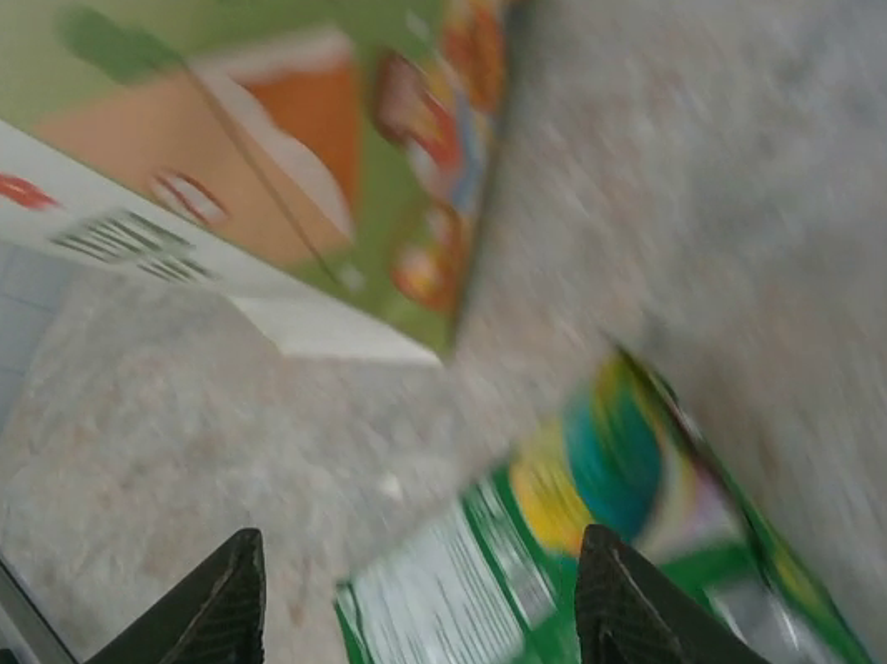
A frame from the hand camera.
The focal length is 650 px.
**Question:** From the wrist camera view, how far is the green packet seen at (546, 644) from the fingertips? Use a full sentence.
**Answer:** Right now, the green packet seen at (546, 644) is 4.5 in from the gripper tips.

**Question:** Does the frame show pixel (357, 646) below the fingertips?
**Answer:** Yes.

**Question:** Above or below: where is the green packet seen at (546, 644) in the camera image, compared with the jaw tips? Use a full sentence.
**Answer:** The green packet seen at (546, 644) appears below the jaw tips in the camera image.

